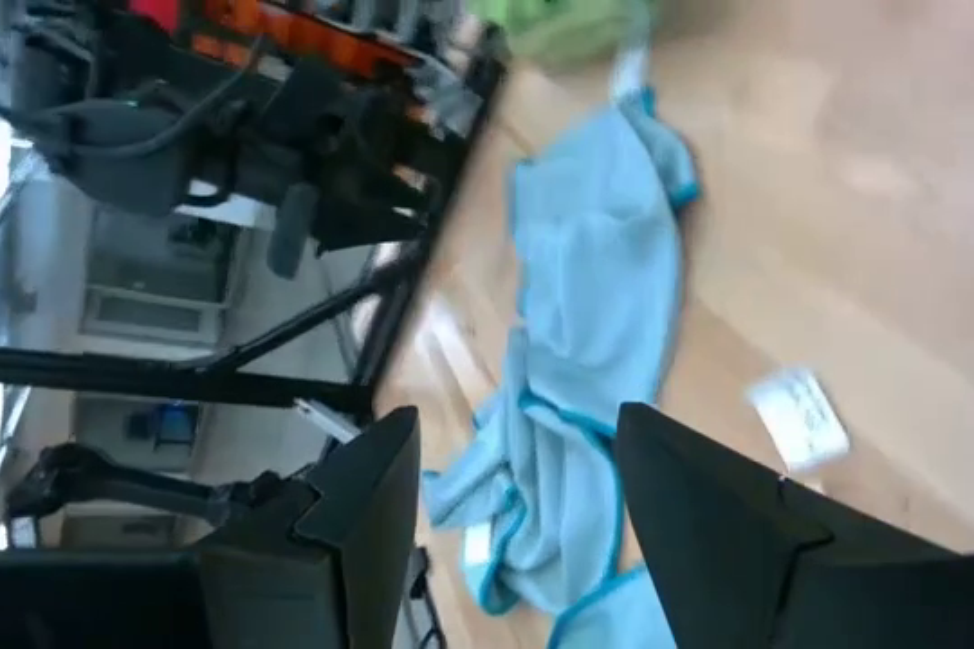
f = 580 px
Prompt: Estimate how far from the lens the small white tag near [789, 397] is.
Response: Estimated at 30.0 centimetres.

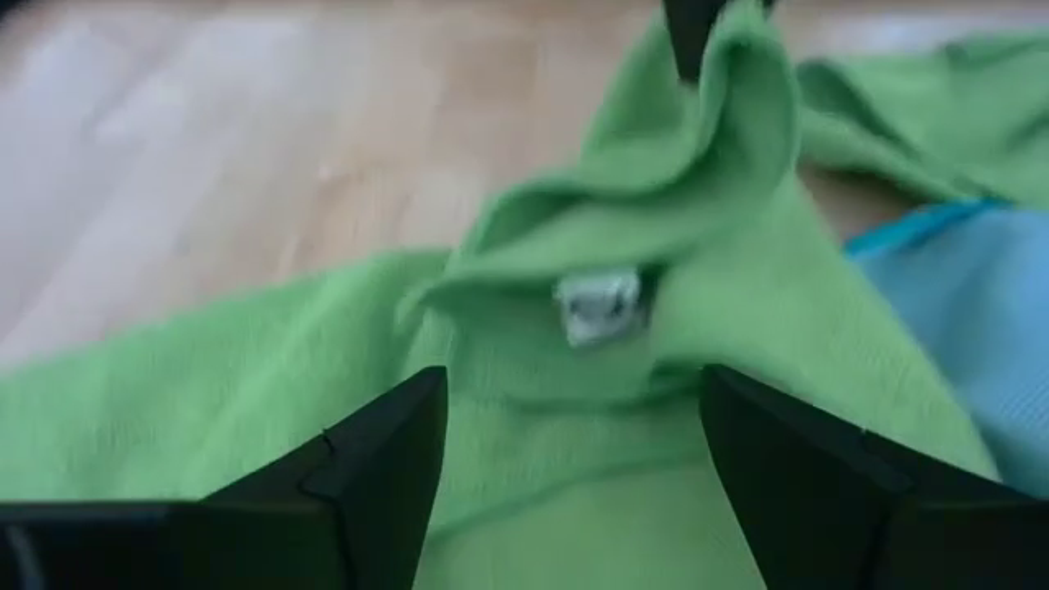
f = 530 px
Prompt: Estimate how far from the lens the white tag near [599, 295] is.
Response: Estimated at 13.9 centimetres.

